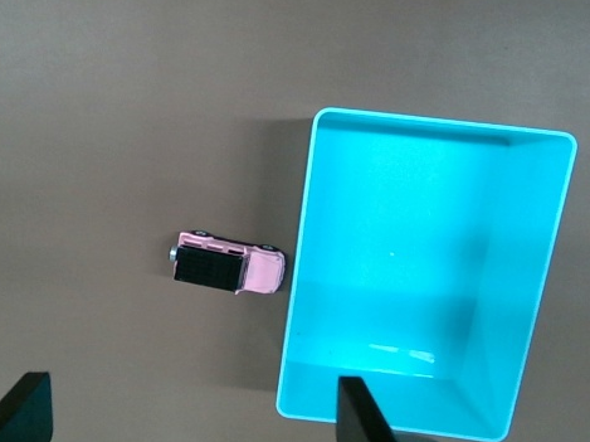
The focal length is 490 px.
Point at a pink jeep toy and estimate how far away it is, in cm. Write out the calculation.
Position in the image: (209, 261)
Opposite edges: (170, 251), (282, 275)
Apparent span = √((282 - 170)² + (275 - 251)²) = 115 px
Actual span ≈ 12.2 cm
Depth = focal length × actual span / apparent span = 490 × 12.2 / 115 = 52.0 cm
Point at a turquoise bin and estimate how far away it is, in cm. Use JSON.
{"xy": [430, 217], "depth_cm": 53.1}
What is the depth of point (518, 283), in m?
0.468
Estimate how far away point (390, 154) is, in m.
0.523
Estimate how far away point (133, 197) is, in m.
0.553
